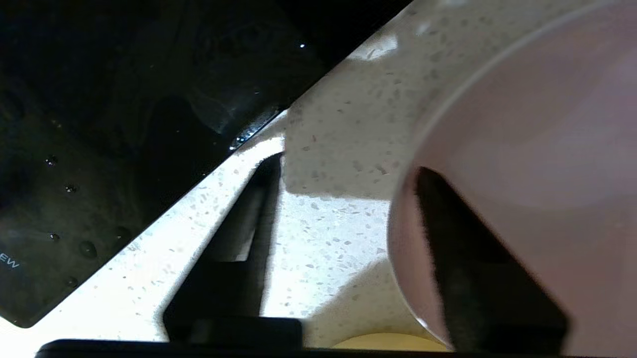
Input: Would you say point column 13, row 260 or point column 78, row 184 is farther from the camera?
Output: Point column 13, row 260
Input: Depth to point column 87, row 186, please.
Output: ~0.145 metres
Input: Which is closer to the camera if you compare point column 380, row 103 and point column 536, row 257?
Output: Point column 380, row 103
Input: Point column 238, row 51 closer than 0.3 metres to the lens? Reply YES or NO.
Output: YES
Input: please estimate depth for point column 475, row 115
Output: ~0.124 metres
